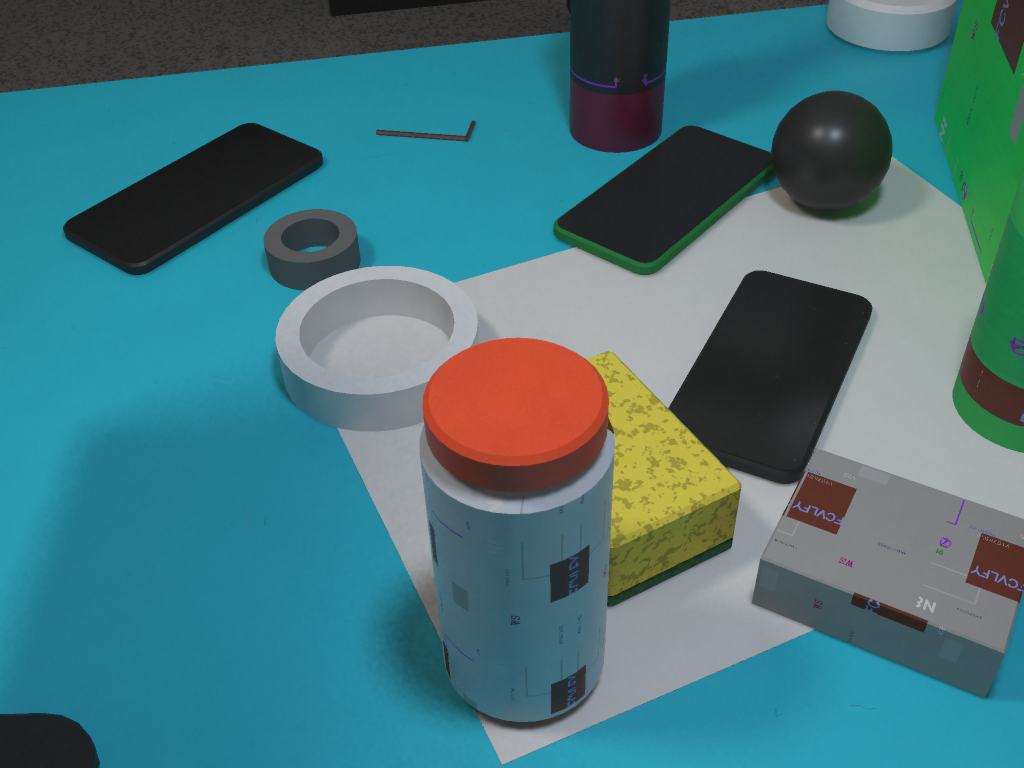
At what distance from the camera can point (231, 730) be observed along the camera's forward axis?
0.421 meters

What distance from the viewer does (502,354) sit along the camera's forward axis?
359 millimetres

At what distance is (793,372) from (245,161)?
36.6 centimetres

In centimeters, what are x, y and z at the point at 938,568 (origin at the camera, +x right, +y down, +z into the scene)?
(16.2, 7.0, 43.0)

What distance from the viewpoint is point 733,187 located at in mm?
667

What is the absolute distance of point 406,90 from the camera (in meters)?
0.784

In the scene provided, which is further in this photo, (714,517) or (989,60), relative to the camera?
(989,60)

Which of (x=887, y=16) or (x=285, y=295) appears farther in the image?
(x=887, y=16)

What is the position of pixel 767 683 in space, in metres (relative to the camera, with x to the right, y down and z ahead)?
(0.097, 0.114, 0.429)

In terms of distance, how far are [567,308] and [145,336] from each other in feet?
0.728

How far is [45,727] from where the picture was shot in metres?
0.413

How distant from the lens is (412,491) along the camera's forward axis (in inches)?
19.93

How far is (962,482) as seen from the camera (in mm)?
501

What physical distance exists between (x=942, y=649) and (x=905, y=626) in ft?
0.050

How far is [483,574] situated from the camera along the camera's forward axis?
35.8 cm

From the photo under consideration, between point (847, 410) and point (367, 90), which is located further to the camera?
point (367, 90)

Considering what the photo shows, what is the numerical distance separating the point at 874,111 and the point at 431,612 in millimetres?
375
